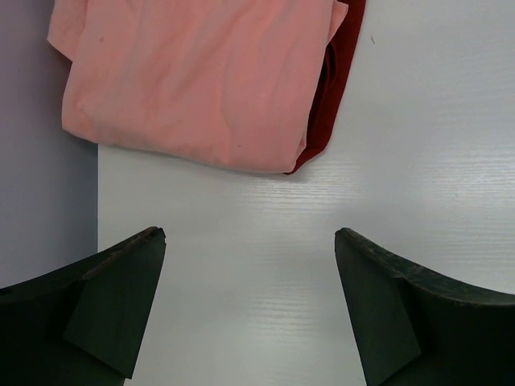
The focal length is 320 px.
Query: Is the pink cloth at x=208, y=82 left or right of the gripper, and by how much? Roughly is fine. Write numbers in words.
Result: left by three centimetres
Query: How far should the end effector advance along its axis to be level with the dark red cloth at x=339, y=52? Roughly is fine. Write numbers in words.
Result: eighteen centimetres
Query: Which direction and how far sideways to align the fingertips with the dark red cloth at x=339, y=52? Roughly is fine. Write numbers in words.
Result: right by seven centimetres
